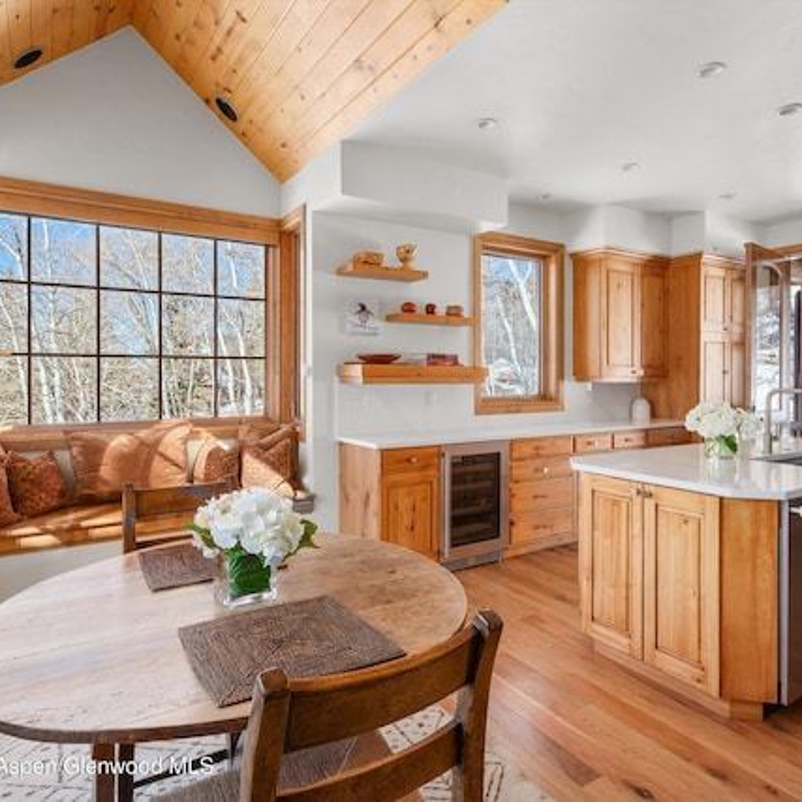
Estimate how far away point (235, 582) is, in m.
1.42
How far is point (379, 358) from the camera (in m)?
4.03
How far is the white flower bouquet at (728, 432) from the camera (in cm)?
274.6
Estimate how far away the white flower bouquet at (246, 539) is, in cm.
139.3
